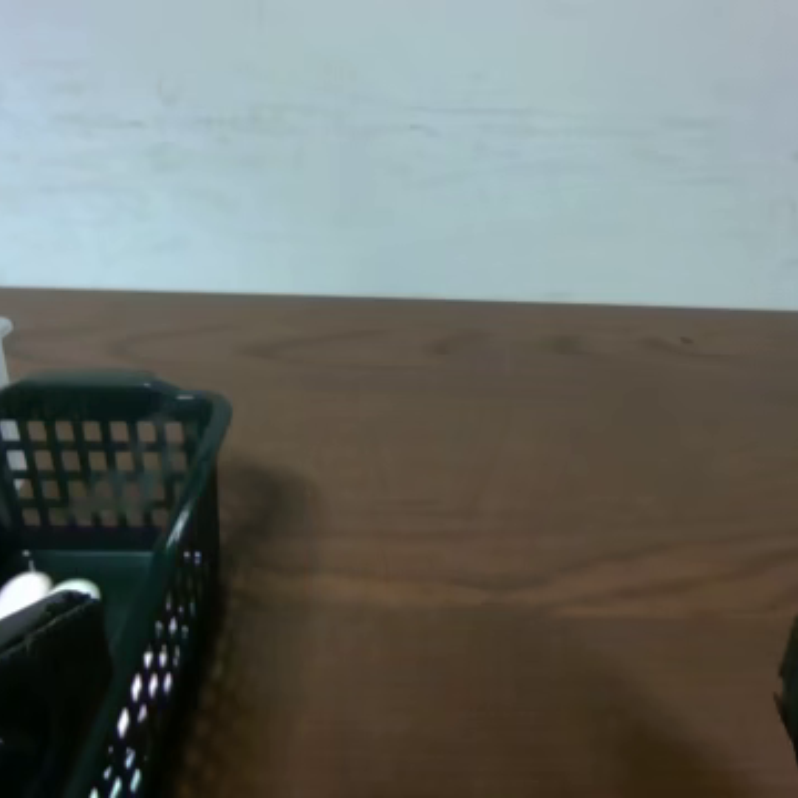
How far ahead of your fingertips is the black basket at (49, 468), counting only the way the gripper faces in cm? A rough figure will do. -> roughly 21 cm
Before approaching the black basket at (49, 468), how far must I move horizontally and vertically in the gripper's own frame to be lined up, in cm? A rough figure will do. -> 18 cm left / 9 cm down
